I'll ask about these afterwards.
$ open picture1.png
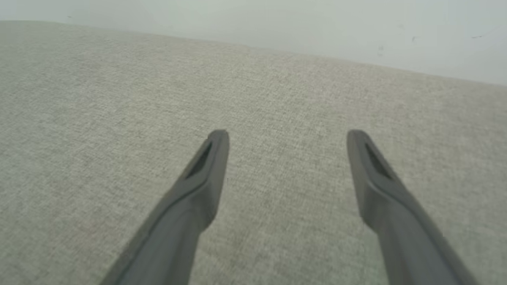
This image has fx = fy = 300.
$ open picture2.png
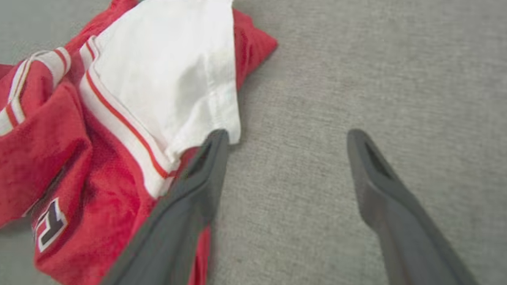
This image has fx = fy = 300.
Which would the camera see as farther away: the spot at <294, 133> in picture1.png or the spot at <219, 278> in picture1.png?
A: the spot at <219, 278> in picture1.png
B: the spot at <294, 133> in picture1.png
B: the spot at <294, 133> in picture1.png

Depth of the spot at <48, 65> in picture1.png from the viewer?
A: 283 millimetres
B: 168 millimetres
A: 283 millimetres

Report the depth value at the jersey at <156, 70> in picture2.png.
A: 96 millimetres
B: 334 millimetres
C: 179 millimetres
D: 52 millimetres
C: 179 millimetres

